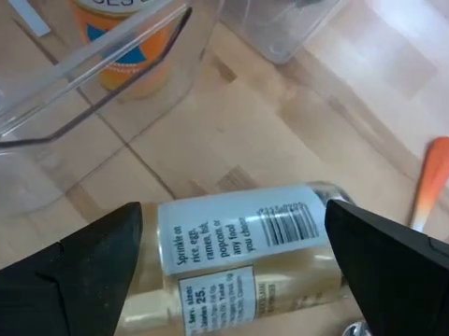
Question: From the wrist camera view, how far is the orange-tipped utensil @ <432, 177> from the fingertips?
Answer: 6.8 inches

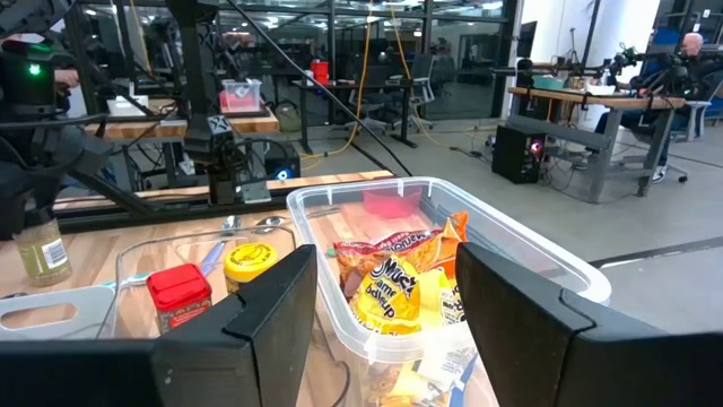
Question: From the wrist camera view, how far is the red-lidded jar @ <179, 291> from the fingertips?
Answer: 11.7 inches

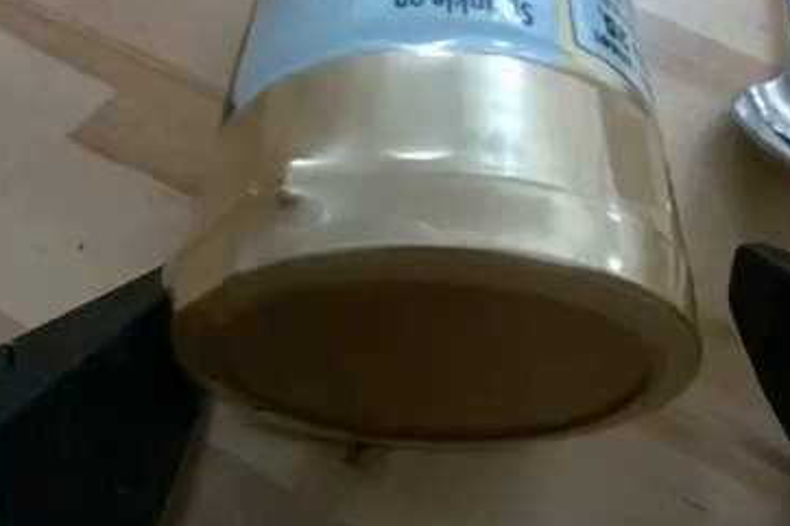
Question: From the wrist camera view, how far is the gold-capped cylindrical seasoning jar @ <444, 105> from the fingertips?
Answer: 1.8 inches

